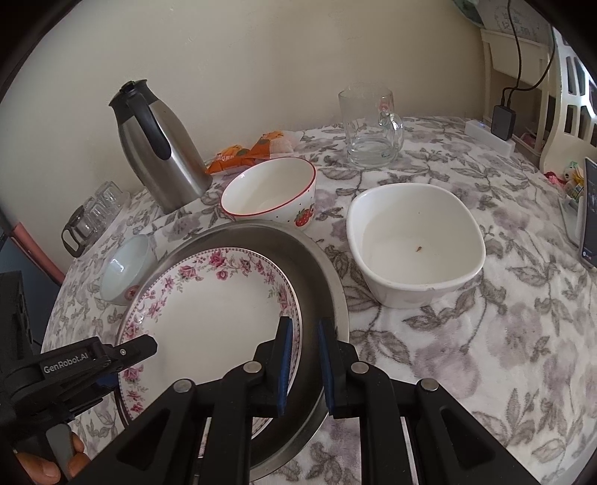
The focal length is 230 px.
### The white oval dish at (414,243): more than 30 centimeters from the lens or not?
No

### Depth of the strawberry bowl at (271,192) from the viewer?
About 30.2 centimeters

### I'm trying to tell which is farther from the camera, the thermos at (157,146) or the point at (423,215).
The thermos at (157,146)

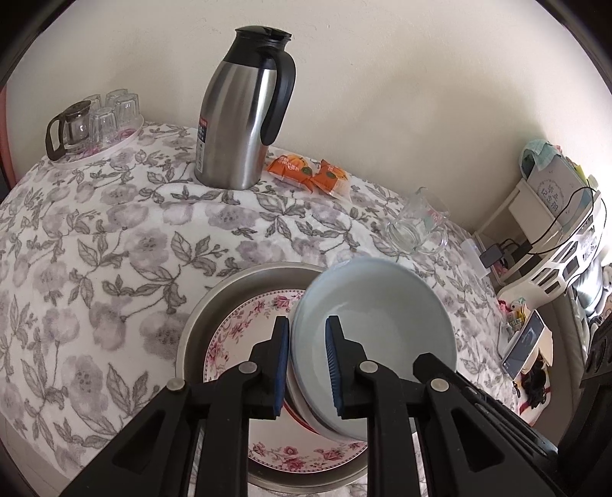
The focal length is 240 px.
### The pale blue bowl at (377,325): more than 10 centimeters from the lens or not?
Yes

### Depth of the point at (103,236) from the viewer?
About 23.5 centimeters

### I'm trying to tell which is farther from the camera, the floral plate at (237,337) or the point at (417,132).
The point at (417,132)

